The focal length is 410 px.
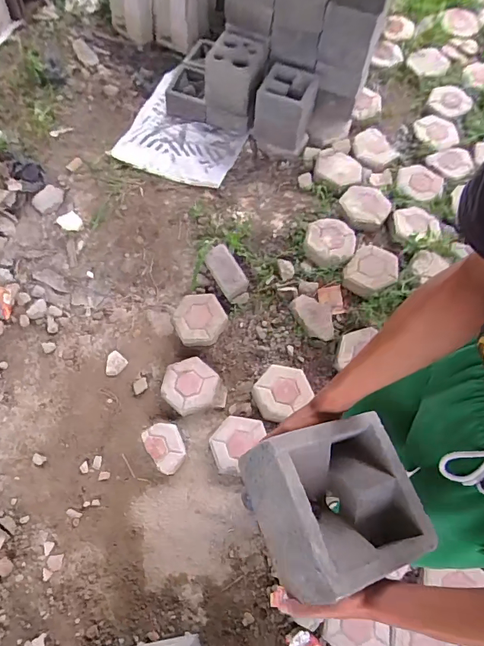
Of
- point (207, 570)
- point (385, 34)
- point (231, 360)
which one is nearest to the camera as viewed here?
point (207, 570)

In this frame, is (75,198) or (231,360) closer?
(231,360)

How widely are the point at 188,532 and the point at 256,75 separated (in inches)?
70.57

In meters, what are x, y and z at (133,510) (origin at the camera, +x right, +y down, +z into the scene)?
(-0.379, 0.656, 1.323)

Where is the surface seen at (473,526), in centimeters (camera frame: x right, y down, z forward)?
(30.9, 27.7, 53.3)

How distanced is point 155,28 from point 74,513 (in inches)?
86.54

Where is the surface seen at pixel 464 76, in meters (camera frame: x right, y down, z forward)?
(1.051, -1.128, 2.298)

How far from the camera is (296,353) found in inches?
62.16

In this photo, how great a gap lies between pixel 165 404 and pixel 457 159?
5.333ft

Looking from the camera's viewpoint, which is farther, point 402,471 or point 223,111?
point 223,111

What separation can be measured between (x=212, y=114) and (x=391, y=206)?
87.3 cm

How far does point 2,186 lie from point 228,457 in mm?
1421

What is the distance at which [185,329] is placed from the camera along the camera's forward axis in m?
1.605

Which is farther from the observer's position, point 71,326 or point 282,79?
point 282,79

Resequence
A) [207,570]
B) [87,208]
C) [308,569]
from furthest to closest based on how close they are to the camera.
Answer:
1. [87,208]
2. [207,570]
3. [308,569]

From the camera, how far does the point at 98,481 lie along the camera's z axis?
1.371 metres

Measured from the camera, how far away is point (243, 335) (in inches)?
63.59

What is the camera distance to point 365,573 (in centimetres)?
44.9

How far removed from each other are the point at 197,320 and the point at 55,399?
618mm

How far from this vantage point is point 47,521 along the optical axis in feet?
4.222

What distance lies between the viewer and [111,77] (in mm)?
2139

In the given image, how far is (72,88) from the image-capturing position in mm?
2079

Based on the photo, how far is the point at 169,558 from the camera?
1.249m
